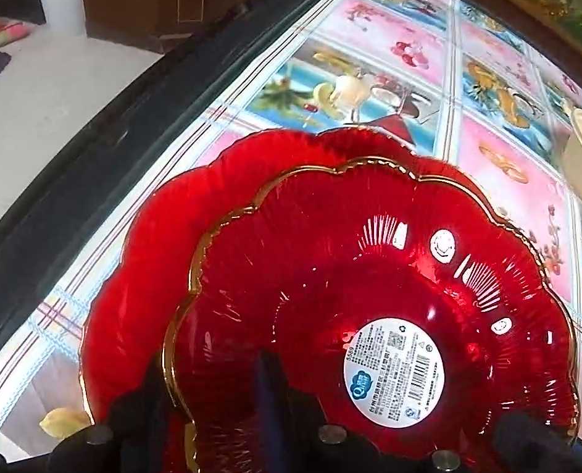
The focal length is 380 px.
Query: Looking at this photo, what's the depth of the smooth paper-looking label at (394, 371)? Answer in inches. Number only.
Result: 5.4
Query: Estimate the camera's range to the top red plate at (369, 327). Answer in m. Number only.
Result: 0.144
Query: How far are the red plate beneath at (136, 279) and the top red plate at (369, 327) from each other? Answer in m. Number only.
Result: 0.089
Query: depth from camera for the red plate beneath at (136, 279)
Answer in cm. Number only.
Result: 10.6
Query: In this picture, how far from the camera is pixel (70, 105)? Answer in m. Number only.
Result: 1.172
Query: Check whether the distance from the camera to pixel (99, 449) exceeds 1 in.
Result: Yes.
